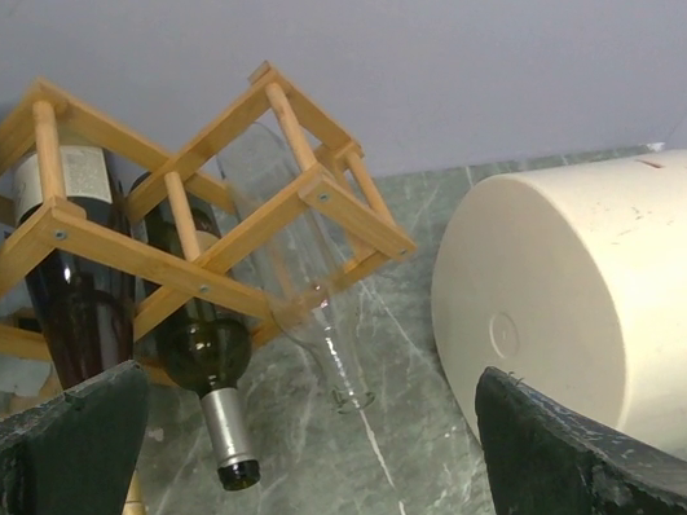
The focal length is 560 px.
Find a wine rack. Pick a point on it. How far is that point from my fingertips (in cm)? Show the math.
Where the fingertips would meet: at (310, 377), depth ≈ 14.9 cm
Wine rack: at (58, 229), depth ≈ 29.9 cm
Forward = object depth − fingertip depth = 29.9 − 14.9 = 15.0 cm
Right of the fingertips ≈ -14.2 cm
Down from the fingertips ≈ -6.1 cm
Distance = √(forward² + right² + down²) = √(15.0² + (-14.2)² + (-6.1)²) = 21.5 cm
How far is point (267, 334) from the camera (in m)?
0.476
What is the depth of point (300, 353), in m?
0.545
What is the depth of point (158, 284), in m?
0.395
